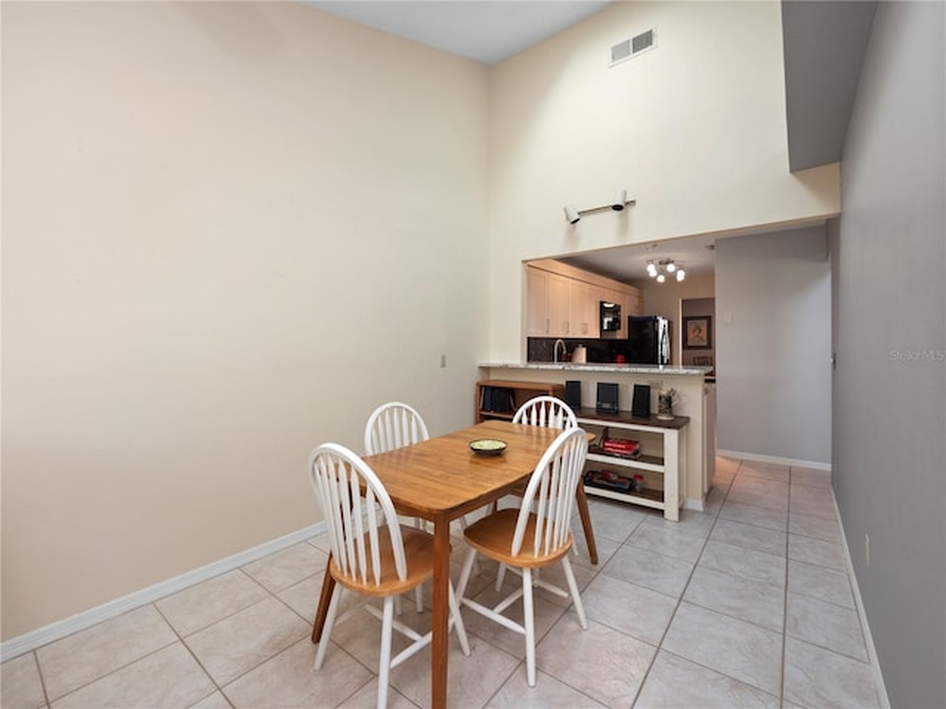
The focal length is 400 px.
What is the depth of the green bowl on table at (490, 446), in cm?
198.4
